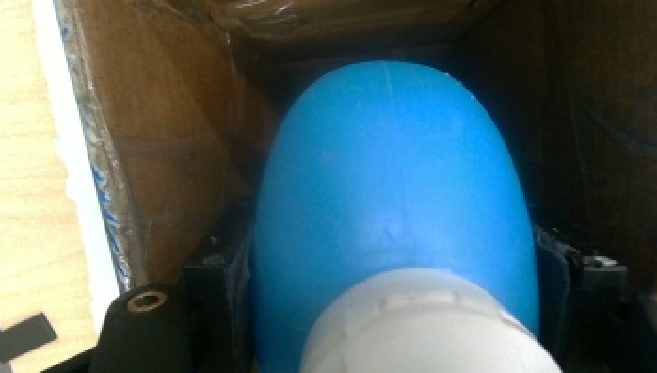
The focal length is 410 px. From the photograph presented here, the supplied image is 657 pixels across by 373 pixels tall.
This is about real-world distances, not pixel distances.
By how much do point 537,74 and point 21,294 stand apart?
333 mm

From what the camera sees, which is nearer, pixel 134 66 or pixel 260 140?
pixel 134 66

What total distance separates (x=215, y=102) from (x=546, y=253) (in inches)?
3.66

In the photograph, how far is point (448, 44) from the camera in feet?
0.68

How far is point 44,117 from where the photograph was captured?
0.850 ft

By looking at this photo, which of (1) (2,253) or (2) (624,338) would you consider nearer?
(2) (624,338)

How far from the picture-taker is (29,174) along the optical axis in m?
0.27

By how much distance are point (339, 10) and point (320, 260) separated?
0.10 meters

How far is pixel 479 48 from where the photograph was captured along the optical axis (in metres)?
0.17

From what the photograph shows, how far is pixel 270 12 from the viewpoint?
0.439 feet

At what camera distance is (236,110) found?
0.14m

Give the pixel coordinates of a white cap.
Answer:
(433,355)

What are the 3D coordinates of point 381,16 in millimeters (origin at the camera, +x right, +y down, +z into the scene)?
(19, -61, 148)

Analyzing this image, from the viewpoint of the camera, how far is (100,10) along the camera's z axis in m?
0.07

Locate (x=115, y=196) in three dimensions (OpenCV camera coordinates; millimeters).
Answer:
(-36, 2, 71)

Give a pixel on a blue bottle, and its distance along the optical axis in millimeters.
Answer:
(392,178), 75 millimeters

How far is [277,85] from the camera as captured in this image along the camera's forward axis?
0.20 meters

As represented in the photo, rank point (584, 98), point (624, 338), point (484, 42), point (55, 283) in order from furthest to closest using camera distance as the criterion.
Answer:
point (55, 283)
point (484, 42)
point (584, 98)
point (624, 338)
